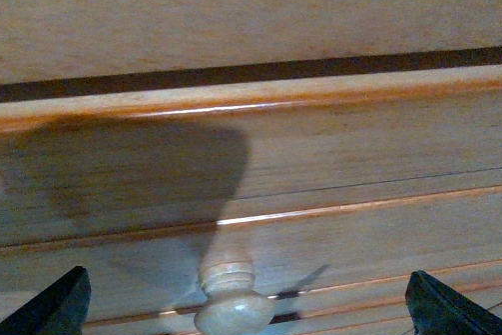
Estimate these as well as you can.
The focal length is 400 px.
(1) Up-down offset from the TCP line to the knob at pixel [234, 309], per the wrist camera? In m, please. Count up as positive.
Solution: -0.011
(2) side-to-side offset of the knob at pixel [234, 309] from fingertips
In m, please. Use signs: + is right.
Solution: -0.003
